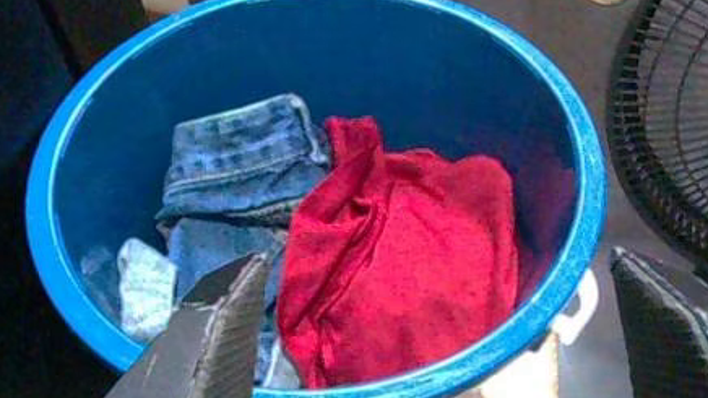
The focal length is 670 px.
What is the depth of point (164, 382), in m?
0.078
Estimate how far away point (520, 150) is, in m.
0.445
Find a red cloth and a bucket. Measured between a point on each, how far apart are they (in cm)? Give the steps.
Red cloth: pixel (403, 259), depth ≈ 47.0 cm
Bucket: pixel (450, 83), depth ≈ 48.3 cm
Gap in the image plane ≈ 13.0 cm
Depth gap = 48.3 - 47.0 = 1.3 cm
Total distance = √(gap in the image plane² + depth gap²) = √(13.0² + 1.3²) = 13.1 cm
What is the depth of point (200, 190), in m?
0.465
